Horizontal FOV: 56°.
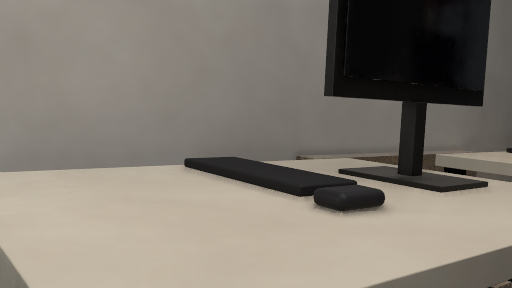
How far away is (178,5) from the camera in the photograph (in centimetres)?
144.1

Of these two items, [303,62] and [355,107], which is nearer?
[303,62]

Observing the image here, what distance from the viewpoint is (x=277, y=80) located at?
169.3cm

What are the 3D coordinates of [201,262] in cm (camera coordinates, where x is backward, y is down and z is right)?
(-47.3, 11.6, -5.3)

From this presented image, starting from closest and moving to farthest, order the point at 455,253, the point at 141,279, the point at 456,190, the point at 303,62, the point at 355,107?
the point at 141,279
the point at 455,253
the point at 456,190
the point at 303,62
the point at 355,107

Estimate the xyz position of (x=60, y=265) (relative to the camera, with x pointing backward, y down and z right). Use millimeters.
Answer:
(-446, 112, -180)

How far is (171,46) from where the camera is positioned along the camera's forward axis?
143.9cm

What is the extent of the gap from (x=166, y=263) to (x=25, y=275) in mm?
123

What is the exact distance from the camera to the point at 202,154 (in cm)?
153.7

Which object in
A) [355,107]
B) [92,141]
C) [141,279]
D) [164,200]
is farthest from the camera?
[355,107]

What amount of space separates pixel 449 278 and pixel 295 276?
0.596 ft

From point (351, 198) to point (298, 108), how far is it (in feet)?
3.459

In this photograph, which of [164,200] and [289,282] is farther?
[164,200]

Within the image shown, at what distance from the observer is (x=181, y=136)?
4.875ft

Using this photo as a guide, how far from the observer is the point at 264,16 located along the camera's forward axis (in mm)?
1635

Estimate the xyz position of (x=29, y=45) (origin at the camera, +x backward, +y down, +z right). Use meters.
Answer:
(-1.207, -0.246, -0.565)

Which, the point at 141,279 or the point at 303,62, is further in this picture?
the point at 303,62

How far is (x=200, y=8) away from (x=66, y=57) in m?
0.438

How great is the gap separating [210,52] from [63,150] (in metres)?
0.535

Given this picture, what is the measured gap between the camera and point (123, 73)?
53.47 inches

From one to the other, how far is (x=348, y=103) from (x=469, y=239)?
4.422ft

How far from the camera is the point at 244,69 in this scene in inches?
63.19

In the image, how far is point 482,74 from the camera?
123.2cm
